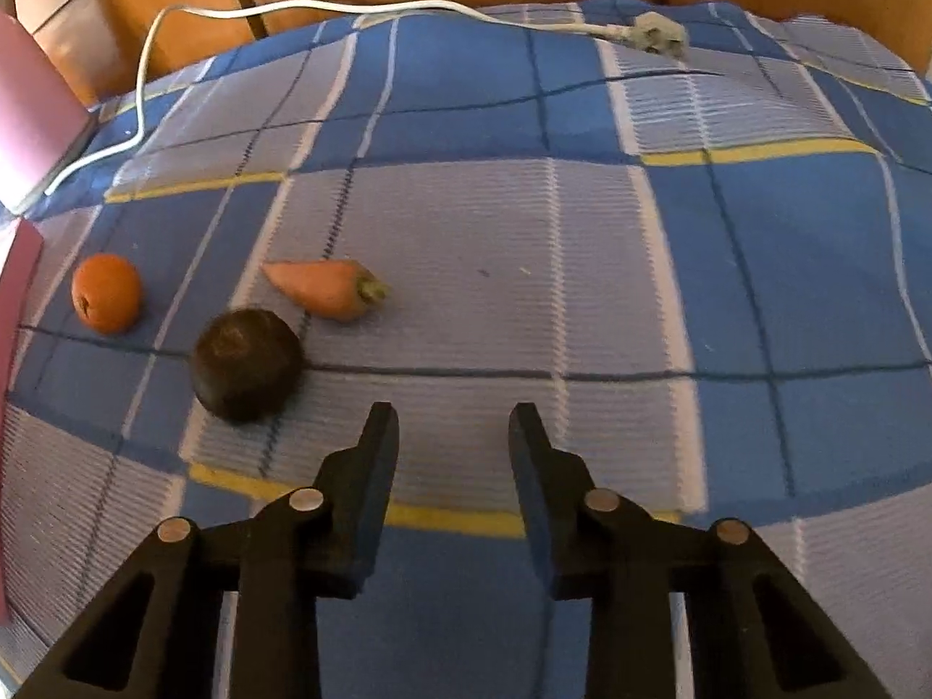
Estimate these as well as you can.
**Point to the dark round fruit, then give the depth in centimeters.**
x=249, y=367, 13.5 centimeters

**At which pixel can you see a carrot, and how far away, in centimeters?**
x=329, y=287, 15.4 centimeters

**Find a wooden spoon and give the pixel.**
Not found.

**Point to the blue checked cloth.**
x=680, y=262

